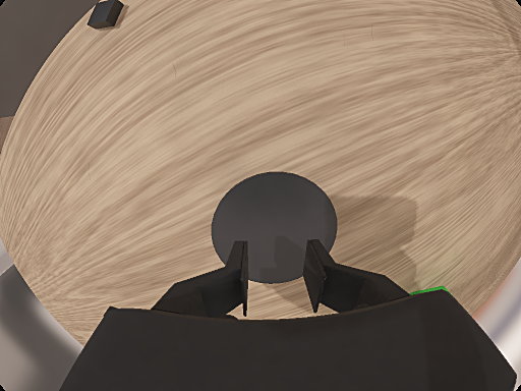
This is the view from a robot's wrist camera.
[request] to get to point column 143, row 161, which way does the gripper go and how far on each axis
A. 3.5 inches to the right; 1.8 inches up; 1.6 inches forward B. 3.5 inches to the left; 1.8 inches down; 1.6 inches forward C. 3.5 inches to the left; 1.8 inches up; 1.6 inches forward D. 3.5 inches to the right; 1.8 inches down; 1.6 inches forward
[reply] C
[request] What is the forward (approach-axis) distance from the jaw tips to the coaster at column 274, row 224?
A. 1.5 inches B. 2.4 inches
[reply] A
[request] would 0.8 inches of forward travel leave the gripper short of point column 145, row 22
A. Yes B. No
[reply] A
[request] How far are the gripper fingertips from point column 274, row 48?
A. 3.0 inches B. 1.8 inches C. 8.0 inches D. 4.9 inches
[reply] D
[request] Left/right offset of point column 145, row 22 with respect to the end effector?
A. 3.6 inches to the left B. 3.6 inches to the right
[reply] A
